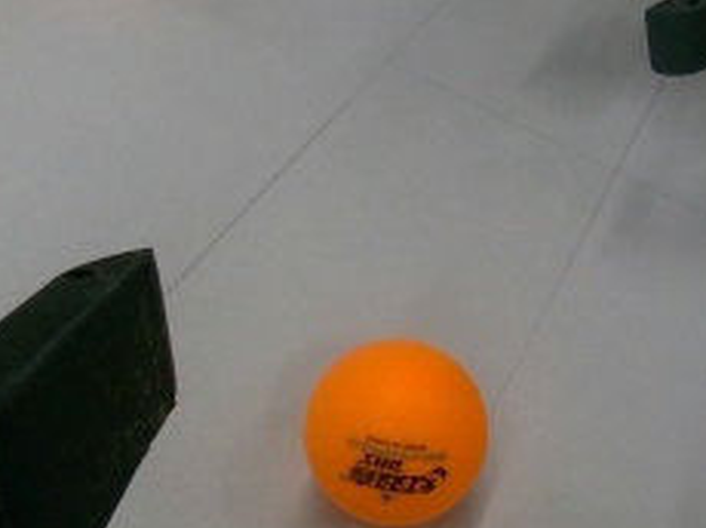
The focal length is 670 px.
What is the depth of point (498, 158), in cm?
22.8
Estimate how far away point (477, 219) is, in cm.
21.2
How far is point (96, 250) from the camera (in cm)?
18.5
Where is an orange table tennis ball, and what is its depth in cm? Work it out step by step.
Pixel: (397, 422)
Edge pixels: (305, 432), (486, 432)
Size in the image = 486 - 305 = 181 px
Real size ≈ 3.8 cm
Depth = focal length × real size / size in the image = 670 × 3.8 / 181 = 14.1 cm
